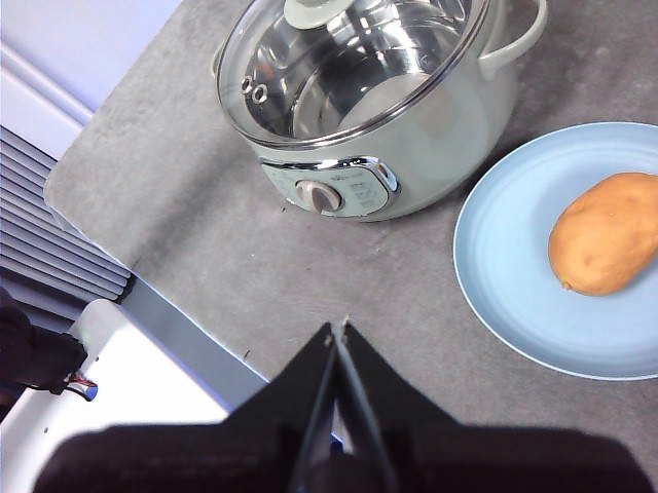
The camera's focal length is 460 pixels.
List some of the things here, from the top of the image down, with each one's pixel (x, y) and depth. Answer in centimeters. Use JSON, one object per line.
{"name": "electric cooking pot", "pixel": [362, 110], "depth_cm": 49.3}
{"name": "blue plate", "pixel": [504, 272], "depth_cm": 37.0}

